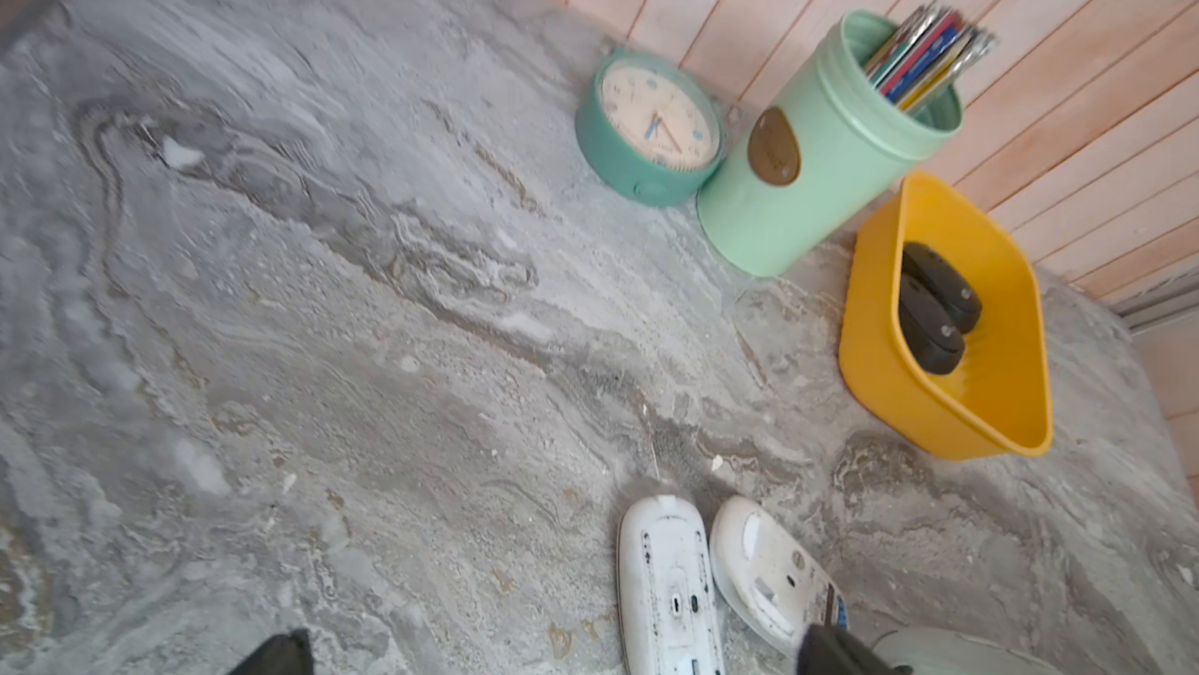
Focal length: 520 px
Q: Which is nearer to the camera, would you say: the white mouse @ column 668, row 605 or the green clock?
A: The white mouse.
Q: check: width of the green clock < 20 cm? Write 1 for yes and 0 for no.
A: 1
